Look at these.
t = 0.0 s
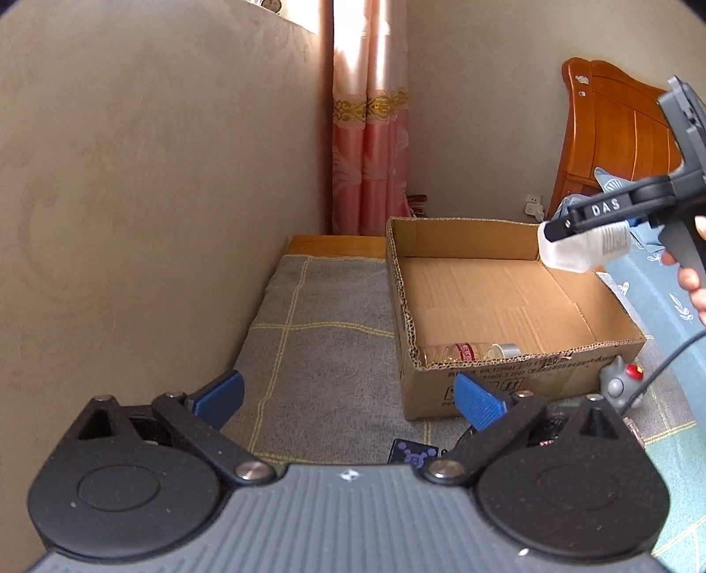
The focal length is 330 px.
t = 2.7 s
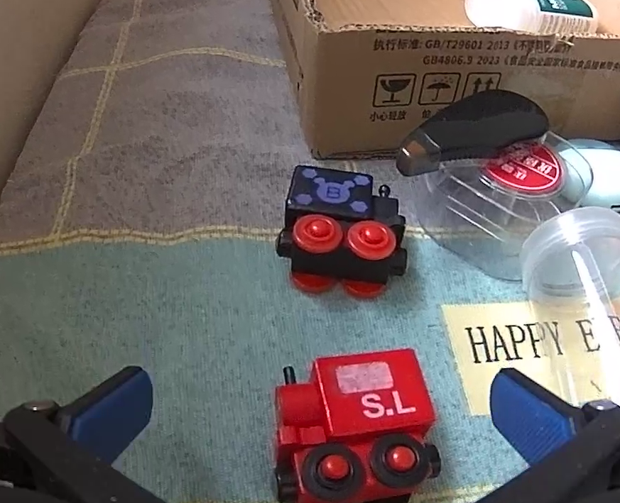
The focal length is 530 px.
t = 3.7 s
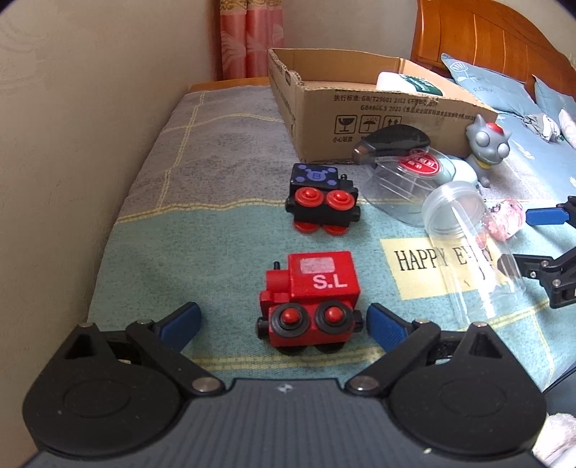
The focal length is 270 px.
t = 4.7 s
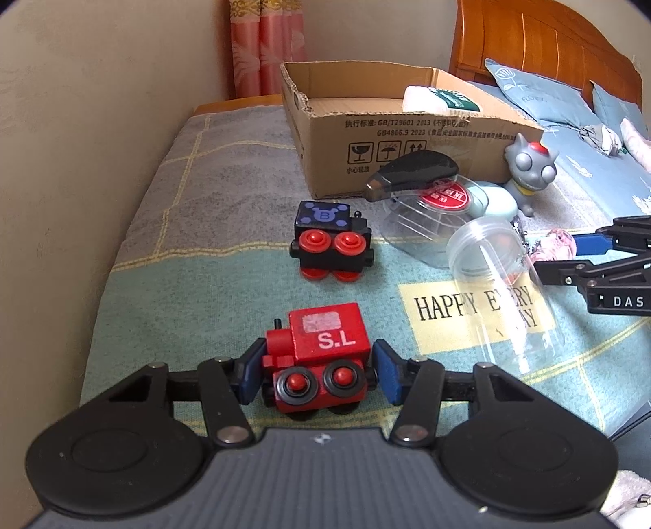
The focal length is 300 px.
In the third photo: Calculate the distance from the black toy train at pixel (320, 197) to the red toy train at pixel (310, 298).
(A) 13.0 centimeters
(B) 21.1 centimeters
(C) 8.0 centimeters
(C) 8.0 centimeters

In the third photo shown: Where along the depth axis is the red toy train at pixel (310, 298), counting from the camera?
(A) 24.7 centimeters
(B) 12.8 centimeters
(B) 12.8 centimeters

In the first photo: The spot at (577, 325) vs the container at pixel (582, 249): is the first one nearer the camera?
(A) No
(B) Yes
(A) No

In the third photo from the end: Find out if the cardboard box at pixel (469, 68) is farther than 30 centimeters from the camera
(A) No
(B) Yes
(A) No

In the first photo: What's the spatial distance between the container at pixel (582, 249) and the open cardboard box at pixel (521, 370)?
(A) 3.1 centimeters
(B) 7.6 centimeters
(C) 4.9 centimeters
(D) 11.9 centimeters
(D) 11.9 centimeters

